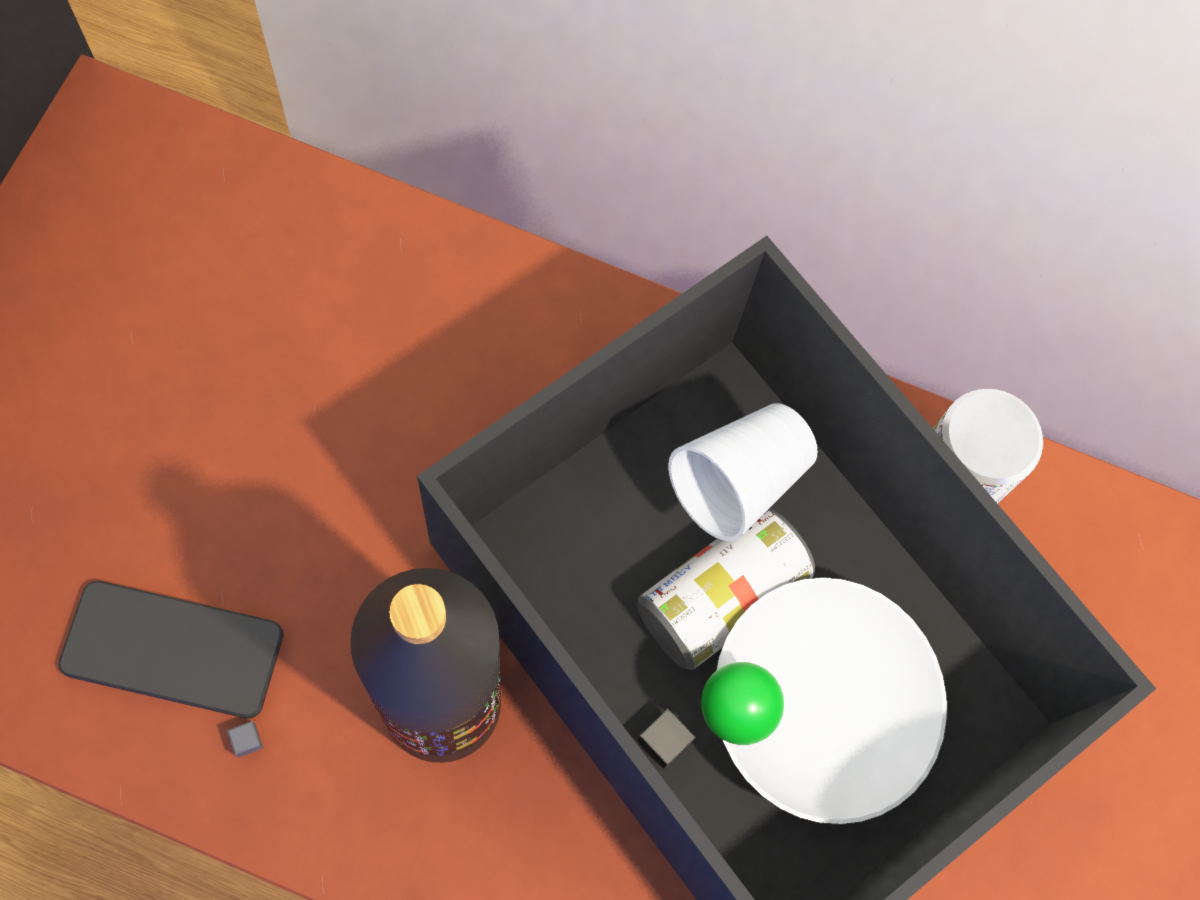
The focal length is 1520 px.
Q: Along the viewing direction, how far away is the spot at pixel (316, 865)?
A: The spot at pixel (316, 865) sits about 1081 millimetres away.
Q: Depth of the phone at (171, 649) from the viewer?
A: It's roughly 1116 millimetres from the lens.
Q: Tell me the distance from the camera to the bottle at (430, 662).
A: About 857 millimetres from the camera.
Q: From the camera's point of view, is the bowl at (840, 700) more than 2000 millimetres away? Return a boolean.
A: false
